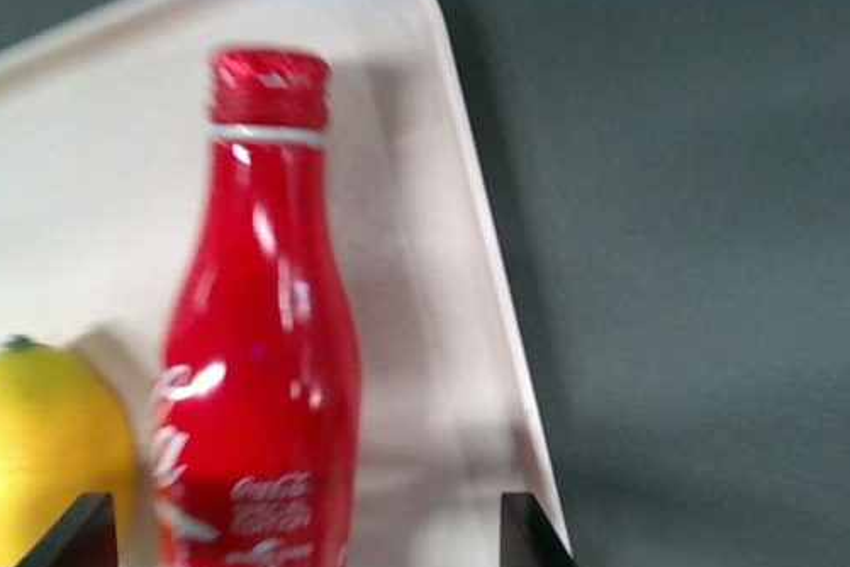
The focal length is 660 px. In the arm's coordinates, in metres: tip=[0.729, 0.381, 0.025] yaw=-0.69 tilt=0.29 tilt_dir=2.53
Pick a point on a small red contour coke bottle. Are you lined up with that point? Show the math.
Small red contour coke bottle: pixel (258, 433)
Spot straight below the gripper: (300, 505)
Offset right in the image ~ -0.006 m
Offset up in the image ~ 0.021 m
Image right, in the arm's axes = (cos(yaw), sin(yaw)) = (cos(-0.69), sin(-0.69)) = (0.771, -0.637)
Image up, in the arm's axes = (-sin(yaw), cos(yaw)) = (0.637, 0.771)
Move = offset right * image right + offset up * image up = -0.006 * (0.771, -0.637) + 0.021 * (0.637, 0.771) = (0.009, 0.020) m
Target = tip + move = (0.729, 0.381) + (0.009, 0.020) = (0.738, 0.401) m
Length of the move = sqrt(0.009**2 + 0.020**2) = 0.022 m
Lined up (within 0.02 m)? 0.022 >= 0.02, so no
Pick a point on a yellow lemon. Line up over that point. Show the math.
Yellow lemon: pixel (27, 454)
Spot straight below the gripper: (300, 505)
Offset right in the image ~ -0.073 m
Offset up in the image ~ 0.007 m
Image right, in the arm's axes = (cos(yaw), sin(yaw)) = (cos(-0.69), sin(-0.69)) = (0.771, -0.637)
Image up, in the arm's axes = (-sin(yaw), cos(yaw)) = (0.637, 0.771)
Move = offset right * image right + offset up * image up = -0.073 * (0.771, -0.637) + 0.007 * (0.637, 0.771) = (-0.052, 0.052) m
Target = tip + move = (0.729, 0.381) + (-0.052, 0.052) = (0.677, 0.433) m
Length of the move = sqrt((-0.052)**2 + 0.052**2) = 0.074 m
Lined up before moving (within 0.02 m)? 0.074 >= 0.02, so no
